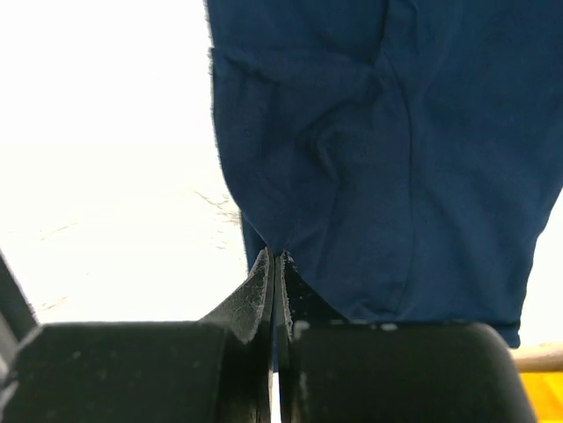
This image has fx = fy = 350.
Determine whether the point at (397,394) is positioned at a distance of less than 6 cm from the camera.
Yes
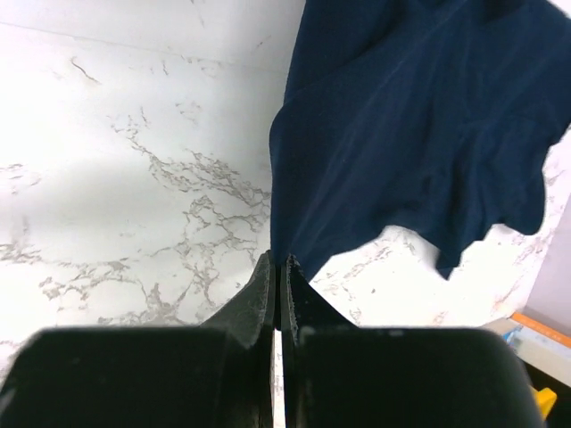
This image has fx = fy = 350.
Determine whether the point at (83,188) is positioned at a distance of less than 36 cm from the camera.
Yes
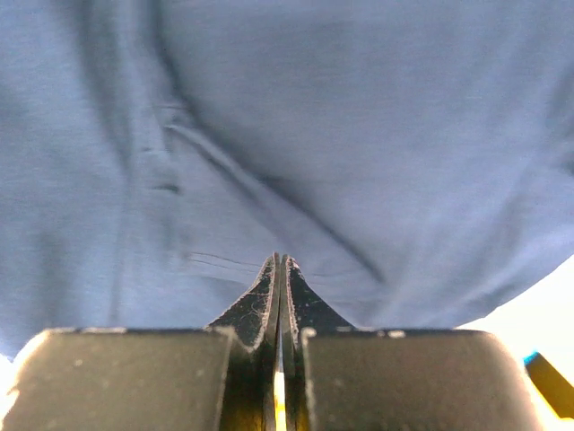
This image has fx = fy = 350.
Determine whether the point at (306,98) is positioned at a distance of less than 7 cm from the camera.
No
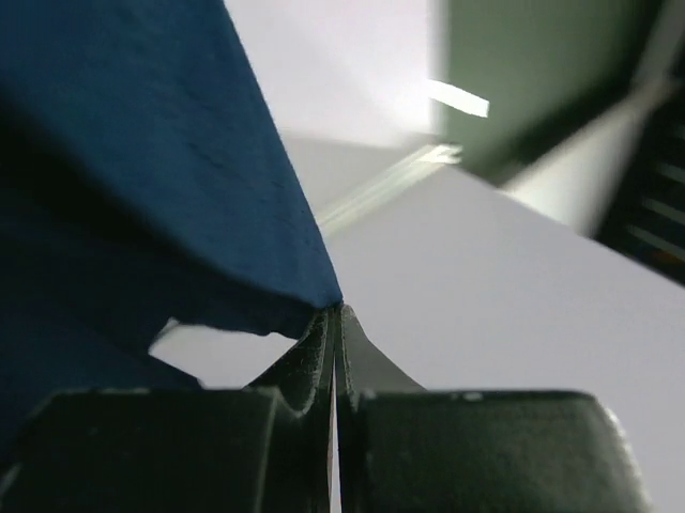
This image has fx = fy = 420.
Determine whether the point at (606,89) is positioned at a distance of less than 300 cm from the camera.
Yes
